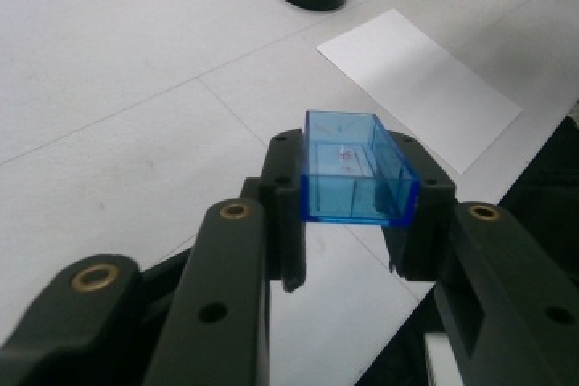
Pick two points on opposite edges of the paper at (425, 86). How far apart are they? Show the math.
True size ~ 14.6 cm
Opposite edges: (356, 28), (491, 142)
Size in pixels = sqrt((491 - 356)**2 + (142 - 28)**2) = 177 px
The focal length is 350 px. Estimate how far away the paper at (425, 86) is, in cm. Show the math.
Distance from the camera = focal length * true size / size in pixels = 350 * 14.6 / 177 = 28.9 cm
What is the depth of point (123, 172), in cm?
18.9
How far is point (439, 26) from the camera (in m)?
0.328
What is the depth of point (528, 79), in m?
0.318
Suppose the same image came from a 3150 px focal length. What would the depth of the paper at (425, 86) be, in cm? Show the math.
Distance from the camera = focal length * true size / size in pixels = 3150 * 14.6 / 177 = 259.8 cm
